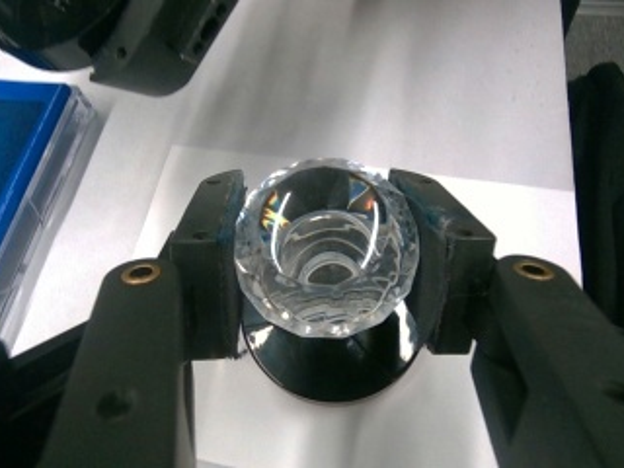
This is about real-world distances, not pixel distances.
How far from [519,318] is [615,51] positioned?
4.384 ft

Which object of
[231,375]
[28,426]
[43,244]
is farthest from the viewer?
[43,244]

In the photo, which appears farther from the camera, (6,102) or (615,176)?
(615,176)

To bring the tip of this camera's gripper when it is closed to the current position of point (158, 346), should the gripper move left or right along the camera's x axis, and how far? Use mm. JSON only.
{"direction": "left", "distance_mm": 22}

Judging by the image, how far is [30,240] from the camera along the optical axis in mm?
148

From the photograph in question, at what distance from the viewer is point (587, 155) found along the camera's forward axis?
0.756 ft

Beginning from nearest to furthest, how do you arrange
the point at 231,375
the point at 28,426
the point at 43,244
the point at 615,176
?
the point at 28,426 → the point at 231,375 → the point at 43,244 → the point at 615,176

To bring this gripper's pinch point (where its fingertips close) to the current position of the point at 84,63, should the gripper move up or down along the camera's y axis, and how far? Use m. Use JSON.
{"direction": "up", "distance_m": 0.037}

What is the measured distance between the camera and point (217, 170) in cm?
16.0

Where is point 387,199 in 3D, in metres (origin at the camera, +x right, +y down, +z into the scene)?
(0.017, -0.008, 0.095)

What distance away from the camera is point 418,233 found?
0.308 ft

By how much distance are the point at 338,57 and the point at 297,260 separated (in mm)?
120

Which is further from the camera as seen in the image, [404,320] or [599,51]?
[599,51]

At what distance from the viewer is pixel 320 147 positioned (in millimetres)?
161

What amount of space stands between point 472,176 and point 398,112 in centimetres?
3.8

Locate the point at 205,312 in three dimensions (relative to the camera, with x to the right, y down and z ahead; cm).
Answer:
(-2.1, 1.5, 8.2)

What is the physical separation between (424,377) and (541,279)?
0.062 m

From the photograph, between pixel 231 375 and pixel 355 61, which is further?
pixel 355 61

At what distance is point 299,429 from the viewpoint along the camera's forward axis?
0.403 ft

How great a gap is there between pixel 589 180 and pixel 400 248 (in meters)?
0.179

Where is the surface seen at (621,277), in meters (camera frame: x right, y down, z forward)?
(0.136, 0.019, 0.191)

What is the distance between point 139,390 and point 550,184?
14.7 cm

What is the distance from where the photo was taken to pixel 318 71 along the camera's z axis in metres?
0.176

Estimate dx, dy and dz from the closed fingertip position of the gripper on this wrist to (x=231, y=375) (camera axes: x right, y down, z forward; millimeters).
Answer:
(-25, 48, 22)

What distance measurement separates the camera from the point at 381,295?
0.088 m

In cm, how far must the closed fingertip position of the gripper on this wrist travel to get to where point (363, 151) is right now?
6.1

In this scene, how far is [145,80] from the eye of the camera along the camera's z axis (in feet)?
0.334
